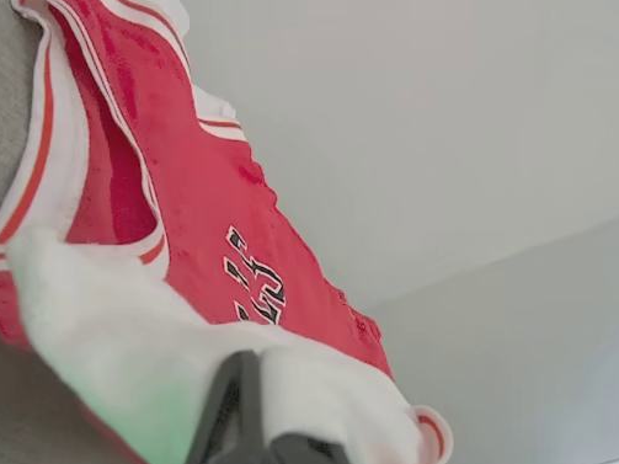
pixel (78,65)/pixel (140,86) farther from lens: pixel (140,86)
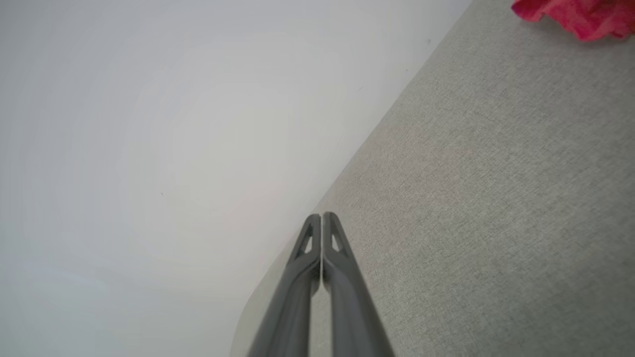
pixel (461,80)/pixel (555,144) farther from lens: pixel (461,80)
